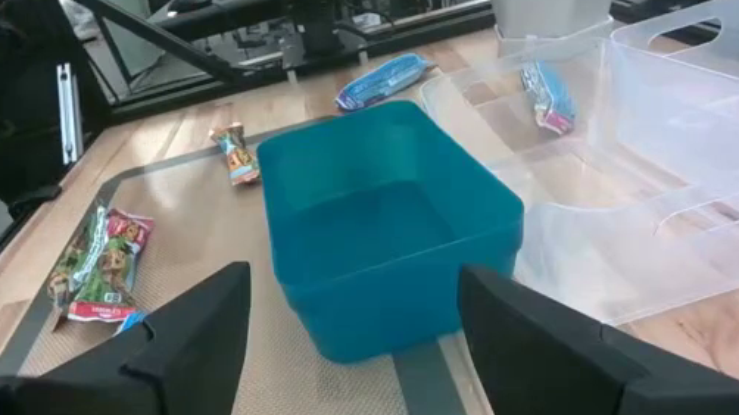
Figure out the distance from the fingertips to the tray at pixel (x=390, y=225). Roughly 25.1 centimeters.
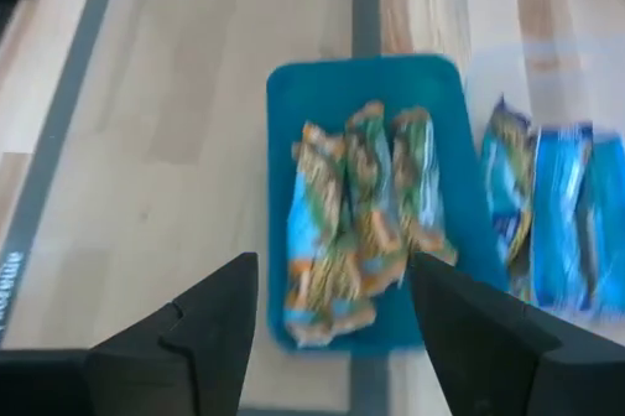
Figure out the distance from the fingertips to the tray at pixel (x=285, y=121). Roughly 18.6 centimeters.
